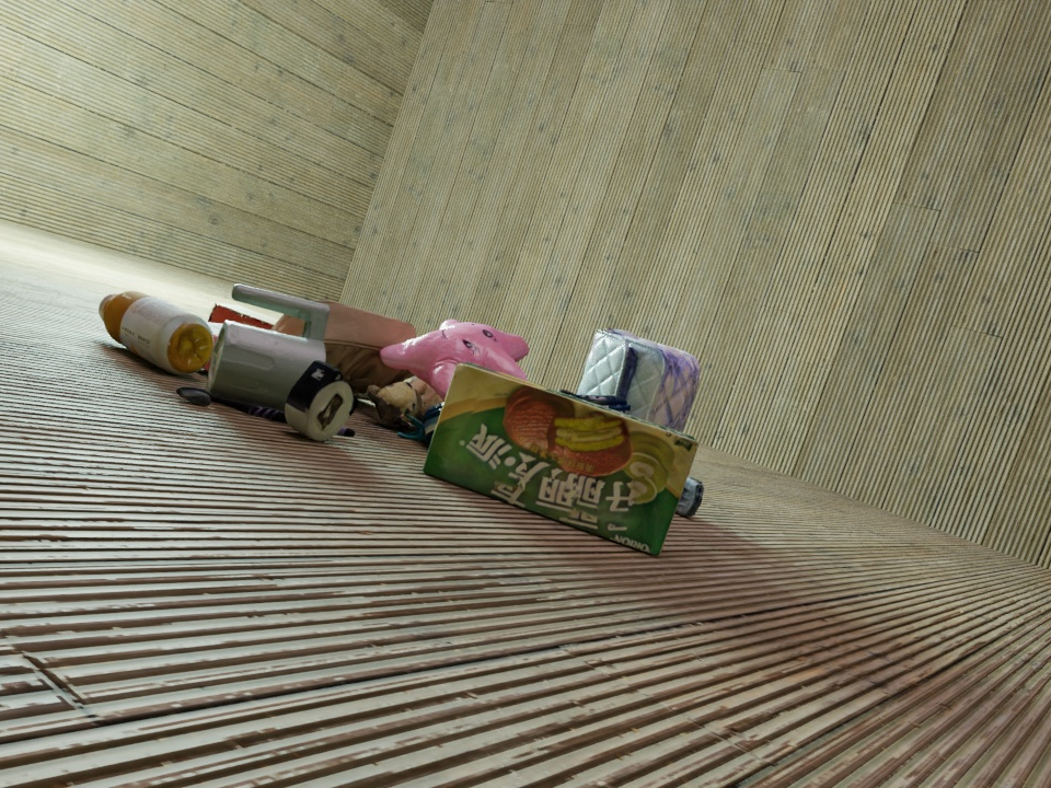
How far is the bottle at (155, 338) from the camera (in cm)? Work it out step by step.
Edge pixels: (99, 306), (211, 357)
Real span across the view ≈ 13.6 cm
Apparent span = √((211 - 99)² + (357 - 306)²) = 123 px
Focal length ≈ 1000 px
Depth = focal length × real span / apparent span = 1000 × 13.6 / 123 = 110.6 cm
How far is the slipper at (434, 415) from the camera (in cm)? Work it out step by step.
Edge pixels: (400, 432), (623, 399)
Real span across the view ≈ 24.4 cm
Apparent span = √((623 - 400)² + (432 - 399)²) = 225 px
Depth = focal length × real span / apparent span = 1000 × 24.4 / 225 = 108.4 cm
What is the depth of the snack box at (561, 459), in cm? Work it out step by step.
Edge pixels: (439, 417), (679, 500)
Real span across the view ≈ 24.3 cm
Apparent span = √((679 - 439)² + (500 - 417)²) = 254 px
Depth = focal length × real span / apparent span = 1000 × 24.3 / 254 = 95.7 cm
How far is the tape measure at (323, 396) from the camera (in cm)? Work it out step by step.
Edge pixels: (336, 369), (302, 435)
Real span across the view ≈ 7.1 cm
Apparent span = √((336 - 302)² + (435 - 369)²) = 74 px
Depth = focal length × real span / apparent span = 1000 × 7.1 / 74 = 95.9 cm
